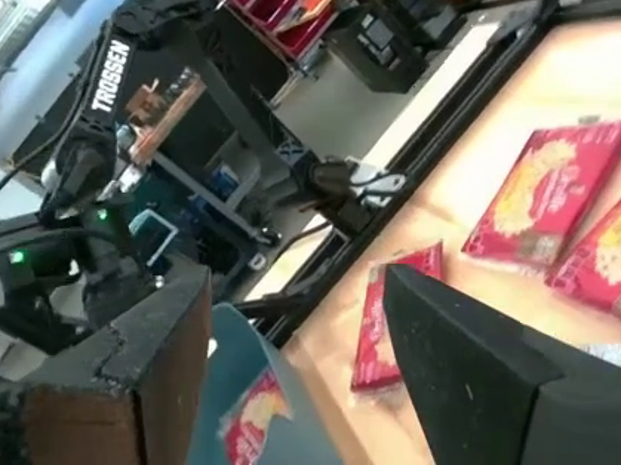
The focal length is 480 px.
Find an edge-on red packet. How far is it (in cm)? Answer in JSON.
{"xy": [565, 163], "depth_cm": 45.5}
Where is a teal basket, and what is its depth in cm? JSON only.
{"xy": [298, 443], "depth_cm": 41.1}
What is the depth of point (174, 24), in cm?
57.7
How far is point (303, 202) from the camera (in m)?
0.63
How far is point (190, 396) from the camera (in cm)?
8.5
